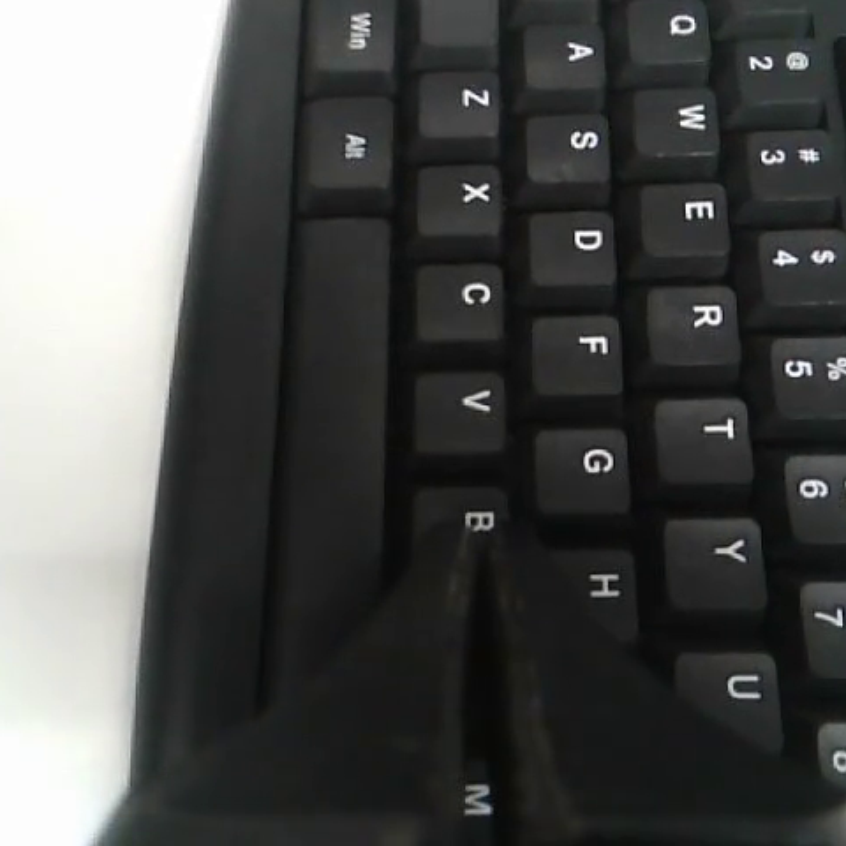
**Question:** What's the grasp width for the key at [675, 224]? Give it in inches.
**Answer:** 0.7 inches

